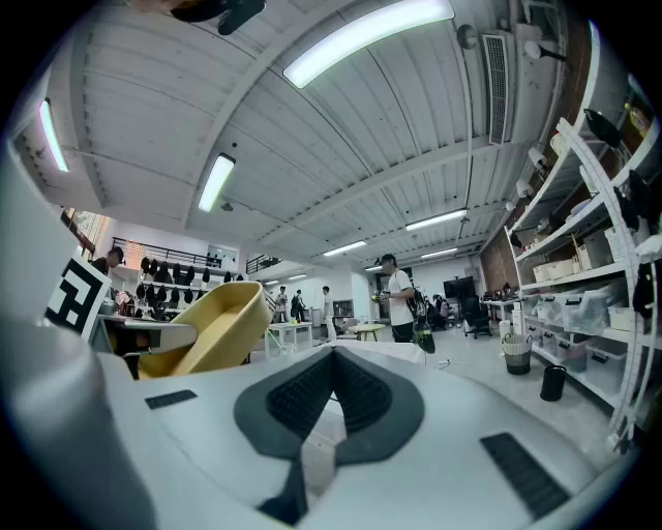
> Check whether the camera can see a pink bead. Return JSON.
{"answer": false}
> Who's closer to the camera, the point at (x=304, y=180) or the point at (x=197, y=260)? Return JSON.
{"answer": "point at (x=304, y=180)"}
